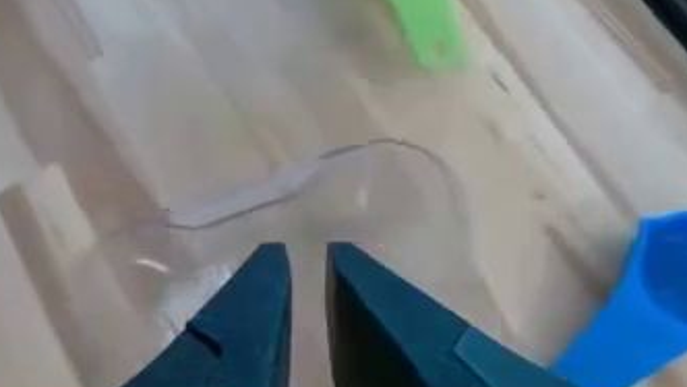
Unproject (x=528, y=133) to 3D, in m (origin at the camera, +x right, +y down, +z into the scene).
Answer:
(0.107, -0.036, 0.414)

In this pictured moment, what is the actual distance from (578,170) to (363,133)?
4.95 inches

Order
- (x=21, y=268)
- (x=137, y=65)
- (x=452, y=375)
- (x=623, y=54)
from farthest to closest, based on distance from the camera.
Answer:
(x=623, y=54) > (x=137, y=65) > (x=21, y=268) > (x=452, y=375)

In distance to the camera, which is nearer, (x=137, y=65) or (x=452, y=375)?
(x=452, y=375)

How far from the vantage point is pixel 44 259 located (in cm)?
37.1

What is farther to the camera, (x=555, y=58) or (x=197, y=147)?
(x=555, y=58)

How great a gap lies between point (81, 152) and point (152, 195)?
0.052 m

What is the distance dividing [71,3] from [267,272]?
0.382 metres

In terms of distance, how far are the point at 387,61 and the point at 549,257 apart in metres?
0.147

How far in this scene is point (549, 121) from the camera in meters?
0.417

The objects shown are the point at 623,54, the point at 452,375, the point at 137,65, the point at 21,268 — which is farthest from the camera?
the point at 623,54

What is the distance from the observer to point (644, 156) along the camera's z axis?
0.416 meters

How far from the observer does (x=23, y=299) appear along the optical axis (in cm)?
36.5

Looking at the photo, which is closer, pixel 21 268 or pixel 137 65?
pixel 21 268

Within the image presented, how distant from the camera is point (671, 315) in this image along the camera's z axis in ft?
1.206

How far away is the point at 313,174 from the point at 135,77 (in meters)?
0.126

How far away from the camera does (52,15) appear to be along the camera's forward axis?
1.331ft

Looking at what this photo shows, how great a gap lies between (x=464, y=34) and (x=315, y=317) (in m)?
0.196

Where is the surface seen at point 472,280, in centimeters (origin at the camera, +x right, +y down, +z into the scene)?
(7.0, 4.8, 39.1)

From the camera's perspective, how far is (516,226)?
40.1cm

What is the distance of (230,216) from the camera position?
0.387m

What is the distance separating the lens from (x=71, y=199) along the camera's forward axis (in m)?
0.380

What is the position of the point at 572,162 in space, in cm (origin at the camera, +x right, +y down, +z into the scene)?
(13.1, -1.9, 41.2)
